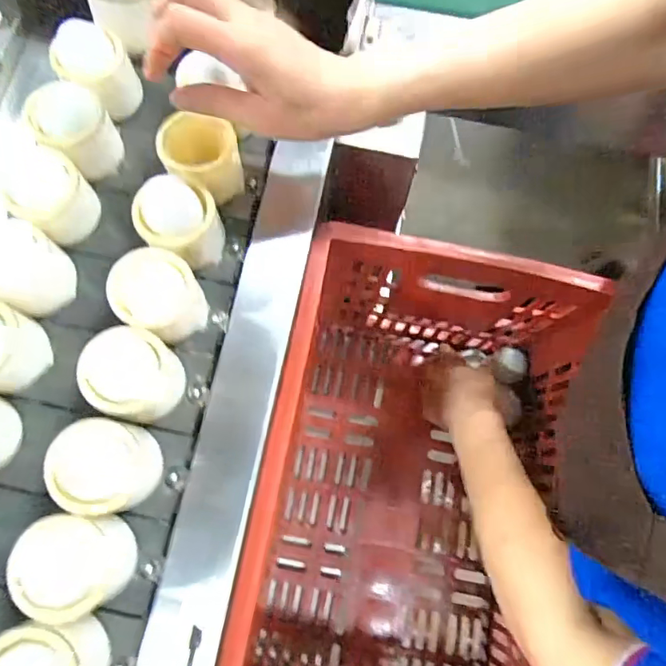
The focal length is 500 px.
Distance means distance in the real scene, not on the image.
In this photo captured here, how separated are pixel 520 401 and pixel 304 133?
431 millimetres

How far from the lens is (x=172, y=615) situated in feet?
1.901

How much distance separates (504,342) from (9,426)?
1.713 feet

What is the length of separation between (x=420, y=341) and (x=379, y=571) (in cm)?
28.8

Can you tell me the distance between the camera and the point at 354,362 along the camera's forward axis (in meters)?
0.660

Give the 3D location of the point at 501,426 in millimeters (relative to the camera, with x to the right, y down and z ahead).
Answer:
(160, 89, 471)

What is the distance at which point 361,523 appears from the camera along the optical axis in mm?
603

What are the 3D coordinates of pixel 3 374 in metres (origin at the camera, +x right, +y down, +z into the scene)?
(-0.255, 0.032, 0.386)

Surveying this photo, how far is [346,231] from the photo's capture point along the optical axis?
0.451m

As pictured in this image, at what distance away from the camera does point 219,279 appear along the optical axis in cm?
42.2

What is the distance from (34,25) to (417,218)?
1.171 m

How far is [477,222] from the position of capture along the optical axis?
60.47 inches

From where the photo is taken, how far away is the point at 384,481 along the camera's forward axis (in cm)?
61.9

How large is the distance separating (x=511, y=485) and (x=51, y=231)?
0.427 meters

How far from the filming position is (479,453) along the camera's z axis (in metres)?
0.449

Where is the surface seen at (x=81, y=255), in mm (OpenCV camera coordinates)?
(-216, -67, 429)

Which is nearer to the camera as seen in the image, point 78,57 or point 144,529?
point 144,529

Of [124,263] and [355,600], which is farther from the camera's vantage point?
[355,600]

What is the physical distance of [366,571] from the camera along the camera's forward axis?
58.8cm

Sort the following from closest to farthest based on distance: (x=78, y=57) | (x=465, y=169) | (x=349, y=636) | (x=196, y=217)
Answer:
(x=196, y=217) < (x=78, y=57) < (x=349, y=636) < (x=465, y=169)

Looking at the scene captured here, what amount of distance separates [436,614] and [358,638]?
9.6 cm

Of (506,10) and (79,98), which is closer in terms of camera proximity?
(506,10)

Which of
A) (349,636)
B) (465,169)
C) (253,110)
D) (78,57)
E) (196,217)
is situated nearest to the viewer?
(253,110)
